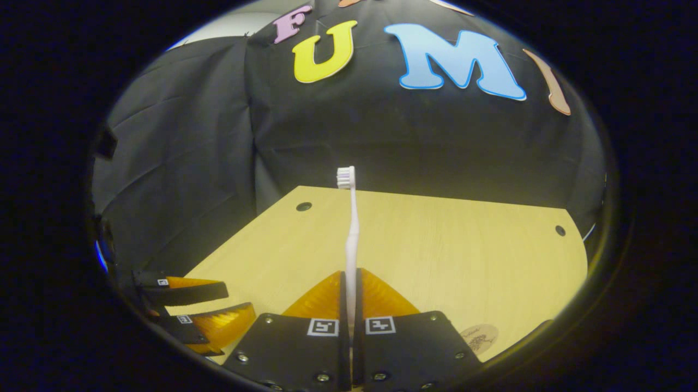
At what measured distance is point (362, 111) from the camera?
1.494 feet

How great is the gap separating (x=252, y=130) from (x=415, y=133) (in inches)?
28.08

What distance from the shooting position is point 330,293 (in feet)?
0.342

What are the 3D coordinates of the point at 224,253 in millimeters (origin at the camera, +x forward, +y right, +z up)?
(377, -353, -171)

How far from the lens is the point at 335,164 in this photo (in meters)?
0.608

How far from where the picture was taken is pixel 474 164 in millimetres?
399

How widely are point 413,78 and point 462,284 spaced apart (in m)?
0.547

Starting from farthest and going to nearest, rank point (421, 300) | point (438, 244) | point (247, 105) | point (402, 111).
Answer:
point (247, 105), point (402, 111), point (438, 244), point (421, 300)

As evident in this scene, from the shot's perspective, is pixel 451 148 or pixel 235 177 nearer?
pixel 451 148

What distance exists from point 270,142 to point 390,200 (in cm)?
57.9

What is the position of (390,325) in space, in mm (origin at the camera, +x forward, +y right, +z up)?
(62, 19, -68)

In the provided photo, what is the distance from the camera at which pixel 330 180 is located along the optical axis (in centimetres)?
66.5

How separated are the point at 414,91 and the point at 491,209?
1.467 ft

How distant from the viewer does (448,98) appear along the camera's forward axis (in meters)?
0.325

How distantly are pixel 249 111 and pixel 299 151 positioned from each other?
14.71 inches

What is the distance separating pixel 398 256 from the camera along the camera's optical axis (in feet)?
1.085

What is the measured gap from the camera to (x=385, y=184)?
58.1 cm

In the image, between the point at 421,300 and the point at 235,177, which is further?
the point at 235,177

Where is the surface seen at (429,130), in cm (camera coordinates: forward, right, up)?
(40.8, 21.8, 21.6)

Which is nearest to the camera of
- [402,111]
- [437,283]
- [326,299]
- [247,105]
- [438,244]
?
[326,299]

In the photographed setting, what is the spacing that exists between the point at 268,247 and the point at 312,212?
195 millimetres

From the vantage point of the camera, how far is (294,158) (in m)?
0.669

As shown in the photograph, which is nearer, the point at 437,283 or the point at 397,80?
the point at 437,283
